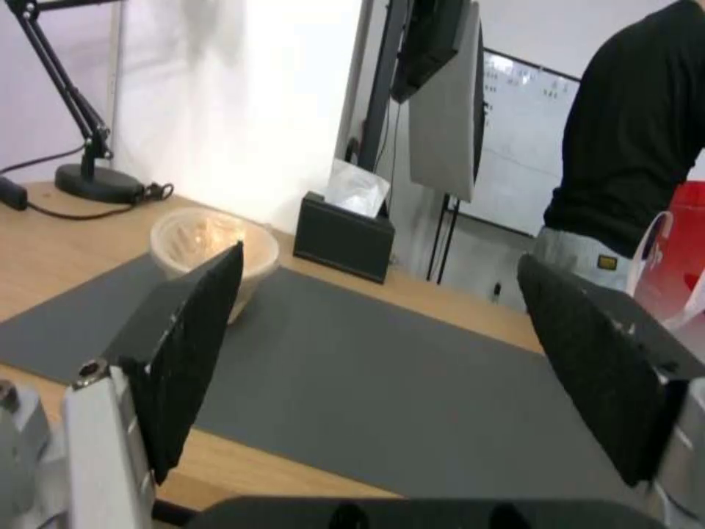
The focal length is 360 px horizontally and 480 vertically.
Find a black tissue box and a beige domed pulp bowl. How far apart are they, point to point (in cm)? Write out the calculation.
Black tissue box: pixel (341, 239), depth: about 71.7 cm
Beige domed pulp bowl: pixel (189, 236), depth: about 47.5 cm
Gap in the image plane: about 19.9 cm
Depth gap = 71.7 - 47.5 = 24.2 cm
Distance = sqrt(gap in the image plane^2 + depth gap^2) = sqrt(19.9^2 + 24.2^2) = 31.3 cm
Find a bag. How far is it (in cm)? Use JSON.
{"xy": [669, 289], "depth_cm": 48.0}
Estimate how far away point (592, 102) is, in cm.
111.3
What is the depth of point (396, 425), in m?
0.360
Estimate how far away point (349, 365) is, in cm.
43.2
